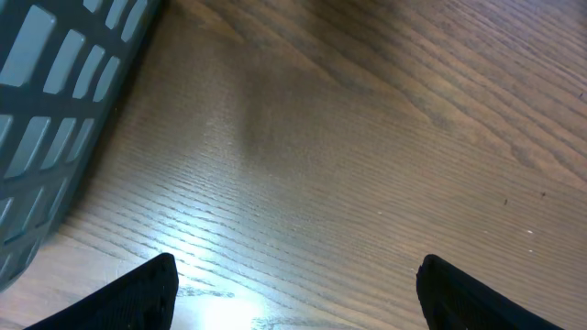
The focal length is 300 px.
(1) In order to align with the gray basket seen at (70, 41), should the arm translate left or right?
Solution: left
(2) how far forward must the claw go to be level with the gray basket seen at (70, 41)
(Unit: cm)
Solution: 5.2 cm
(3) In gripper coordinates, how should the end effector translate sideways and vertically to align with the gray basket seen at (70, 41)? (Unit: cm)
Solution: 8.6 cm left; 6.5 cm up
